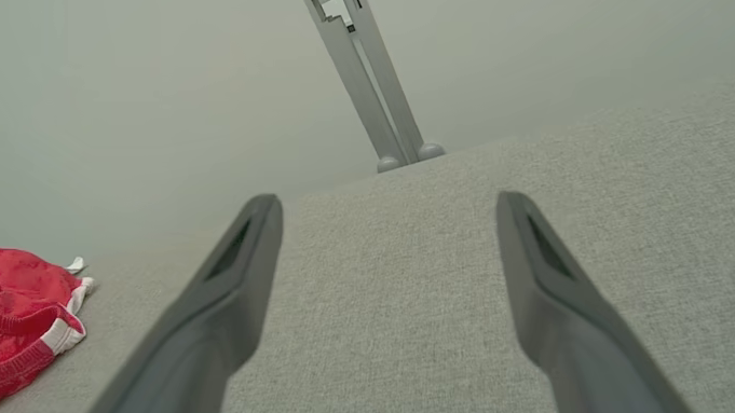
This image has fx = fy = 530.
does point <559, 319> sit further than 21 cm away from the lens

No.

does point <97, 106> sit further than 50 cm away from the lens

Yes.

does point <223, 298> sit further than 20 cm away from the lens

No.

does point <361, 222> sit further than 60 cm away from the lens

No.

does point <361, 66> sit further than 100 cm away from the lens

No.

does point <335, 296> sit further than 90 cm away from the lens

No.

